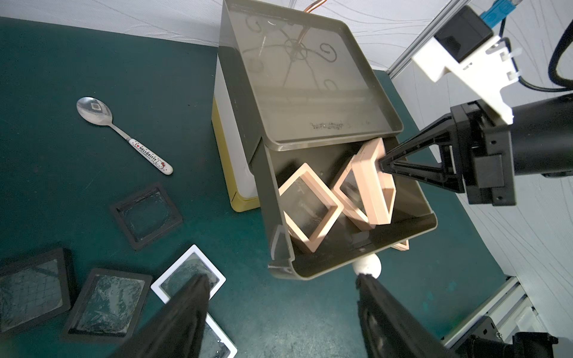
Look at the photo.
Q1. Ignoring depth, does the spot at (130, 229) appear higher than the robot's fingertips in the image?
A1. yes

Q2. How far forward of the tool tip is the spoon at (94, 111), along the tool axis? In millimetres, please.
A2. around 263 mm

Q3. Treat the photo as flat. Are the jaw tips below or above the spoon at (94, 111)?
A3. below

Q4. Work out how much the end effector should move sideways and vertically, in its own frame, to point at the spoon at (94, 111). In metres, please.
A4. left by 0.300 m, up by 0.028 m

